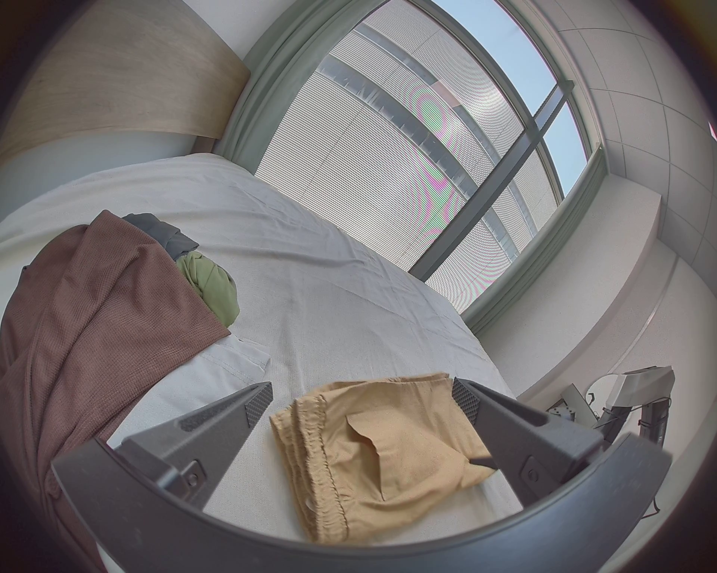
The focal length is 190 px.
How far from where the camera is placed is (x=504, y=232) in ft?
4.499

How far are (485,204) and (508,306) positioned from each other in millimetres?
1114

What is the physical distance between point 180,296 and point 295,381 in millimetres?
187

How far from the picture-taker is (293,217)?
76.0 cm

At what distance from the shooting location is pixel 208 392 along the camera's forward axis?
0.143 metres

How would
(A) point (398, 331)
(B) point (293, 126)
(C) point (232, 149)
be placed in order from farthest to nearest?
(B) point (293, 126)
(C) point (232, 149)
(A) point (398, 331)

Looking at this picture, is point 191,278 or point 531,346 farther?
point 531,346

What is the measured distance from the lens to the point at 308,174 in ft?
3.370

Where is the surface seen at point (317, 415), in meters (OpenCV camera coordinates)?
(-0.043, 0.139, 0.183)

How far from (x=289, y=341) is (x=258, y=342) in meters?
0.053

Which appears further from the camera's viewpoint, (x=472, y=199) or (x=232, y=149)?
(x=472, y=199)

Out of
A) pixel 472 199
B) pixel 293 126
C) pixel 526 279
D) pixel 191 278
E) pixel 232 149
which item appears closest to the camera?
pixel 191 278

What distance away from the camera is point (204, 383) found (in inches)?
5.67

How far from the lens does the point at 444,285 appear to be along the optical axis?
1.577 m

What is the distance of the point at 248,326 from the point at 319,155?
1.089 metres

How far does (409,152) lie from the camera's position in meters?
1.048

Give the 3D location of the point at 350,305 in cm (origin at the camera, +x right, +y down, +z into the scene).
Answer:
(-2.0, 4.7, 50.2)

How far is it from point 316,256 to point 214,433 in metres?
0.562

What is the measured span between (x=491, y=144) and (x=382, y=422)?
177.2cm

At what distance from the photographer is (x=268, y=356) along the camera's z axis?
235 millimetres

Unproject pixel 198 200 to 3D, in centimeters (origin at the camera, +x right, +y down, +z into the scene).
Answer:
(-41.8, -22.9, 39.3)

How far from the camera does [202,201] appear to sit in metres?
0.401

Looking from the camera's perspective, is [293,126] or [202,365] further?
[293,126]
